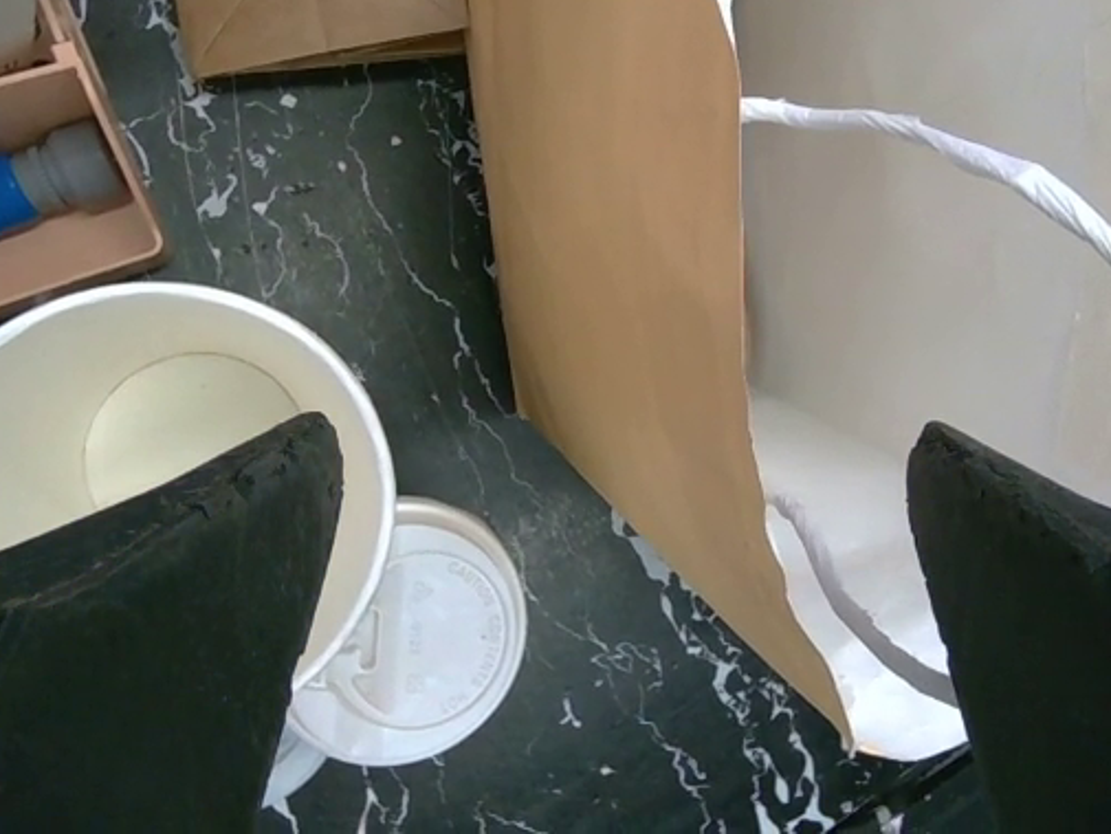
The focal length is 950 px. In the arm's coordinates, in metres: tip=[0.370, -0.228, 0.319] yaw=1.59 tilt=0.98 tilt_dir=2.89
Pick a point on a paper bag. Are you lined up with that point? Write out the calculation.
Paper bag: pixel (786, 295)
Going straight down, the gripper lands at: (380, 388)
Gap right in the image ≈ 0.163 m
Gap up in the image ≈ 0.042 m
Image right, in the arm's axes = (cos(yaw), sin(yaw)) = (cos(1.59), sin(1.59)) = (-0.019, 1.000)
Image up, in the arm's axes = (-sin(yaw), cos(yaw)) = (-1.000, -0.019)
Move = gap right * image right + gap up * image up = 0.163 * (-0.019, 1.000) + 0.042 * (-1.000, -0.019) = (-0.045, 0.162) m
New position = tip + move = (0.370, -0.228) + (-0.045, 0.162) = (0.325, -0.066) m
Length of the move = sqrt((-0.045)^2 + 0.162^2) = 0.168 m
Lined up (within 0.02 m)? 0.168 >= 0.02, so no
